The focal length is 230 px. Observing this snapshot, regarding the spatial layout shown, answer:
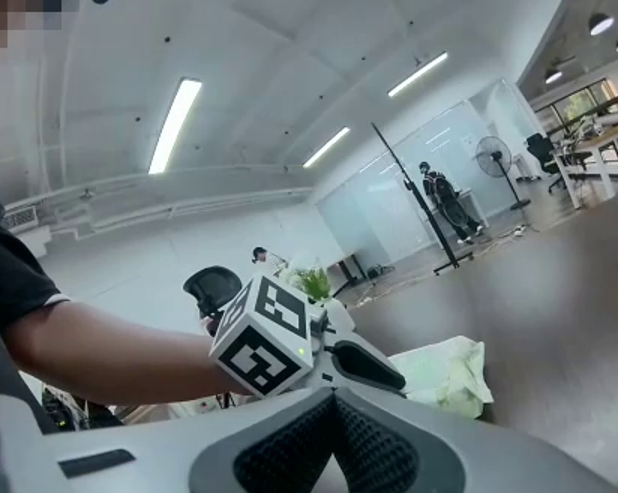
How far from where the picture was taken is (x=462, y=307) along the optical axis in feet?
1.267

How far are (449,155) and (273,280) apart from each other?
5.105 m

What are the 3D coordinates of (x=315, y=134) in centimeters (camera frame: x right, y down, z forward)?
(11.0, -256.1, 502.7)

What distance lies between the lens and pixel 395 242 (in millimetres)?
4896

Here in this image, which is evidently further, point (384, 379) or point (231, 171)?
point (231, 171)

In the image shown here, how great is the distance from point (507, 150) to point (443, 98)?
167.5 cm

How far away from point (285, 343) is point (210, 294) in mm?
908

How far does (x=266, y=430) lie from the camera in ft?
0.200

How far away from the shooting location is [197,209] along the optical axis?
362.8cm

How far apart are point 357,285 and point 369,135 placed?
134.68 inches

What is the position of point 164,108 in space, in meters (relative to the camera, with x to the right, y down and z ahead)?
(-1.915, -1.840, 2.618)

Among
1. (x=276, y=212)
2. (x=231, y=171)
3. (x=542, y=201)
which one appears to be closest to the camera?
(x=542, y=201)

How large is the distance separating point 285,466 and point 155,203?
13.222 ft

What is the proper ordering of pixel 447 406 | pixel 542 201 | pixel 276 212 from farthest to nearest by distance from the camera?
pixel 276 212 > pixel 542 201 > pixel 447 406

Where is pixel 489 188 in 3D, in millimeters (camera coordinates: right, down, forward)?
(3484, -1279, 3655)

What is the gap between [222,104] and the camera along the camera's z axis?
3.235m

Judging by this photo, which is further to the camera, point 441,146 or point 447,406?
point 441,146

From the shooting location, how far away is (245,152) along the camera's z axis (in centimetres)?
461.0

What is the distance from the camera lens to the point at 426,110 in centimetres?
408.1

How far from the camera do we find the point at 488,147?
3.525 metres

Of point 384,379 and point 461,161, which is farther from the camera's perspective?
point 461,161

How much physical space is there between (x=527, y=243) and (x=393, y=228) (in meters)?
4.657

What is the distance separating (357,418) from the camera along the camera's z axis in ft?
0.244
